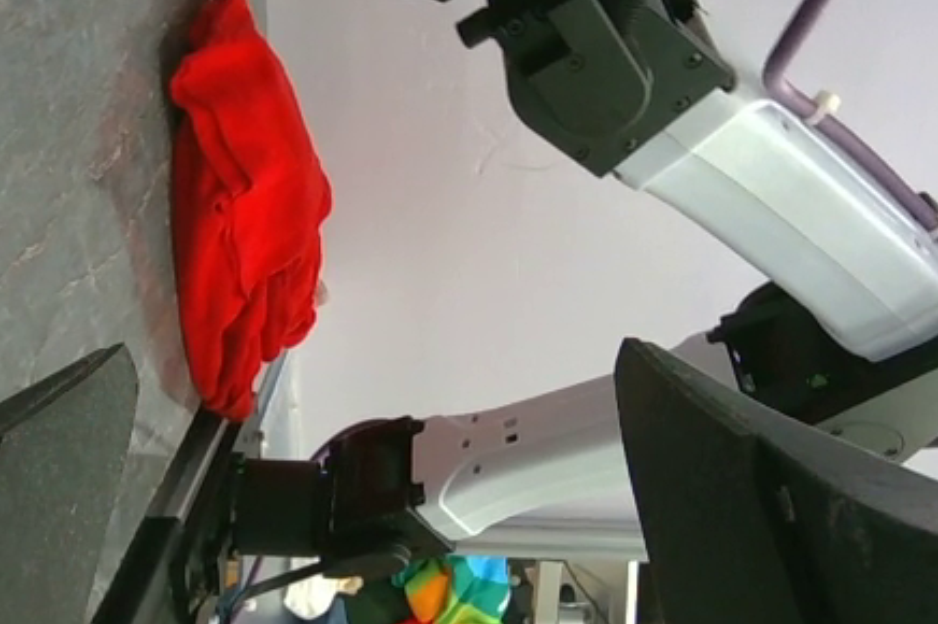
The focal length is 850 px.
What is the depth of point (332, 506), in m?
0.526
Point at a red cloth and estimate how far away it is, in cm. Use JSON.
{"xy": [252, 194], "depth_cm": 46.1}
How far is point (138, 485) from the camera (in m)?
0.411
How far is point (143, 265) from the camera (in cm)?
41.0
